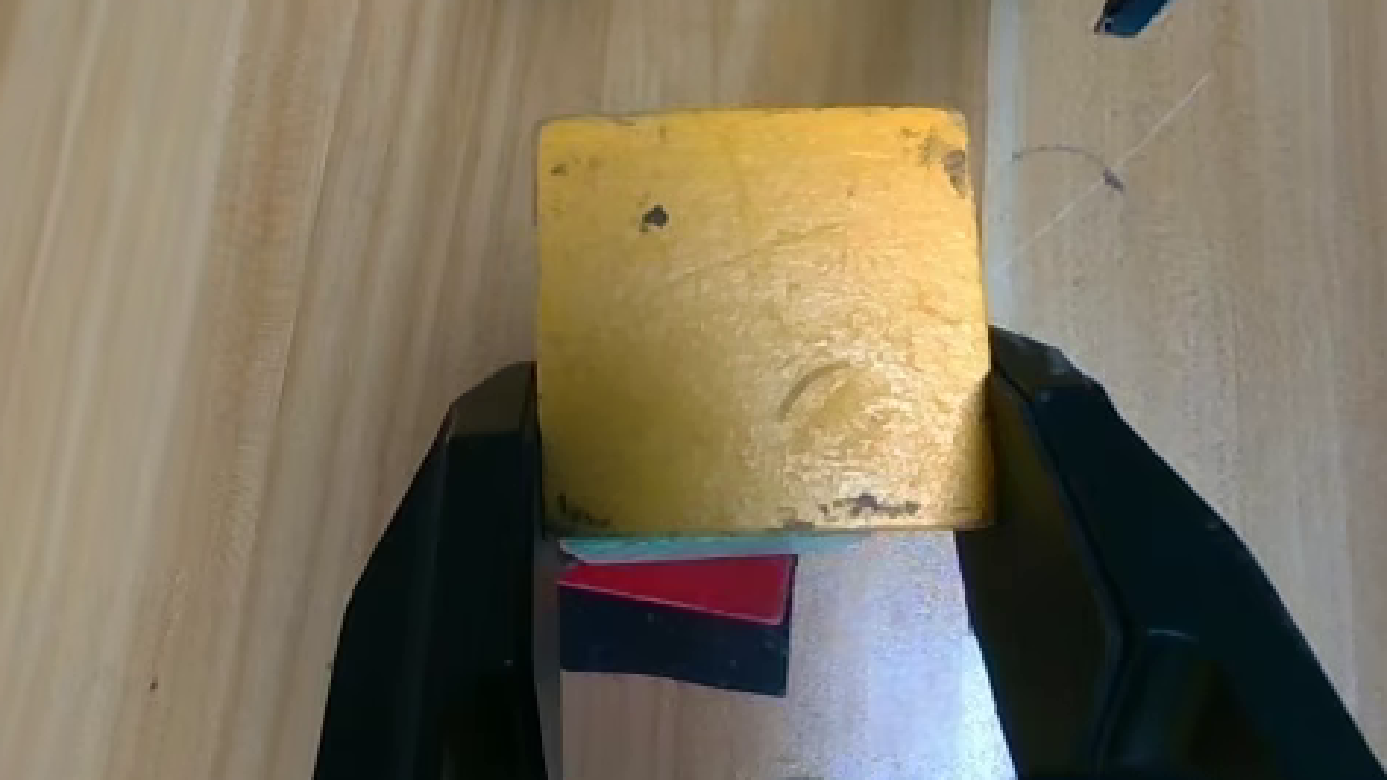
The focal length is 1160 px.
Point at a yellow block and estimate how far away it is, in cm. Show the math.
Pixel: (760, 303)
Endpoints: (537, 328), (985, 318)
Apparent span = √((985 - 537)² + (328 - 318)²) = 448 px
Physical span ≈ 3.9 cm
Distance from the camera = focal length · physical span / apparent span = 1160 · 3.9 / 448 = 10.1 cm
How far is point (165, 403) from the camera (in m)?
0.239
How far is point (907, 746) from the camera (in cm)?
21.1
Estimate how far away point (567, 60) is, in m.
0.249
